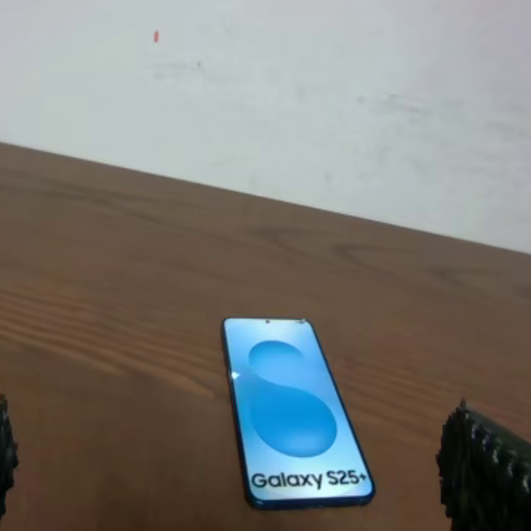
What's the move from fingertips to the phone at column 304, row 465, per gripper axis? Use a full sentence.
=> Shift 1.6 in to the right, 6.0 in down and 5.0 in forward.
